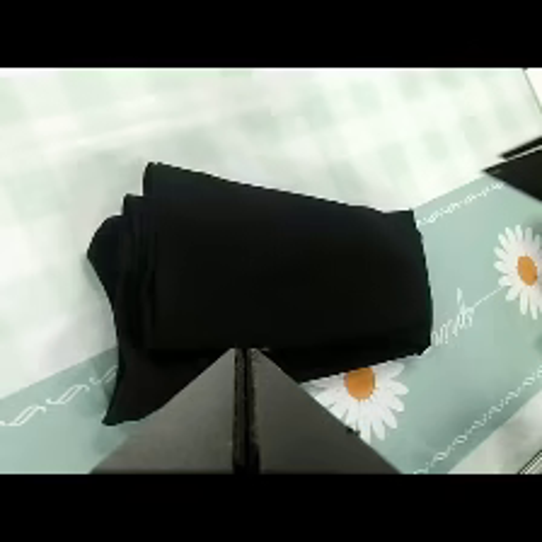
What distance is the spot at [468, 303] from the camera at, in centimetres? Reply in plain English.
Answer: Measured from the camera, the spot at [468, 303] is 67.9 cm away.
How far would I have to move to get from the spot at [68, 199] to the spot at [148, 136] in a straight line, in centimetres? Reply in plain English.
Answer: In the real scene, the spot at [68, 199] and the spot at [148, 136] are separated by 9.7 cm, point to point.
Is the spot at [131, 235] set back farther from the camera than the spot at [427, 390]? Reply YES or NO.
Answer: NO
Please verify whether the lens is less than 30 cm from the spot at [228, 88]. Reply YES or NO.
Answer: NO
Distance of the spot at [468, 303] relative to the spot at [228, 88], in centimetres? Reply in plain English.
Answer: Straight-line distance, the spot at [228, 88] to the spot at [468, 303]: 36.6 cm.
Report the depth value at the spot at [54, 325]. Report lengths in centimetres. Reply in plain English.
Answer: The distance between the lens and the spot at [54, 325] is 44.7 cm.
